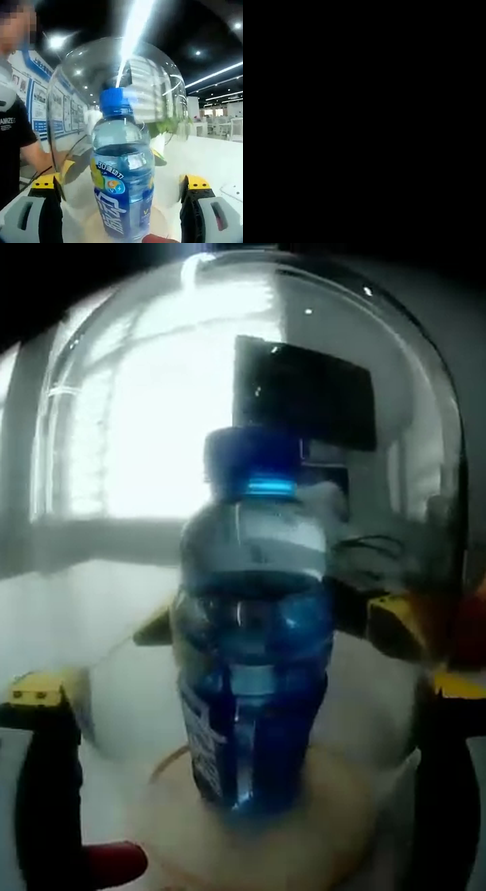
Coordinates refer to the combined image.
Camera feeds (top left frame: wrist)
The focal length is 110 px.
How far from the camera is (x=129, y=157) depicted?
0.081 meters

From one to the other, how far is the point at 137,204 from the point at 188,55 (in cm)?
338.5

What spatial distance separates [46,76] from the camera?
76.66 inches

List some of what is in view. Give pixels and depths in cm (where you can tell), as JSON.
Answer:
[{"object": "clear glass dome cover", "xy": [157, 81]}, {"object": "white table", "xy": [218, 162]}, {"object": "blue Mizone bottle", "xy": [122, 187], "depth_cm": 7.6}]

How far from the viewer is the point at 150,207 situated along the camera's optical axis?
9.3cm

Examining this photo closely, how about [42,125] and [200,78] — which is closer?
[42,125]

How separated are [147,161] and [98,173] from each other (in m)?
0.044

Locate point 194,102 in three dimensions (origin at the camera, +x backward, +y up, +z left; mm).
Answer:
(-4685, 1040, -3887)

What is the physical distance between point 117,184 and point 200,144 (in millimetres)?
837

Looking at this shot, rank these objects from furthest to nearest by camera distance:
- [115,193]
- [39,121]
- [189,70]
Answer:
1. [189,70]
2. [39,121]
3. [115,193]

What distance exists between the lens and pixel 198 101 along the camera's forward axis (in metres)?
4.575

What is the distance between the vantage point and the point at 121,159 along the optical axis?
80mm

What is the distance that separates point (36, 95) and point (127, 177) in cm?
238.2

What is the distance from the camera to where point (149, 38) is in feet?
6.109

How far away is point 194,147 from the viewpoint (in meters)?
0.592

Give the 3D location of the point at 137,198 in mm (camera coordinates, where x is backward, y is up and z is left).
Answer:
(-78, -69, -15)

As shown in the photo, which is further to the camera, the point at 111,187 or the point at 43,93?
the point at 43,93

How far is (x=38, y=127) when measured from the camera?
166.4cm
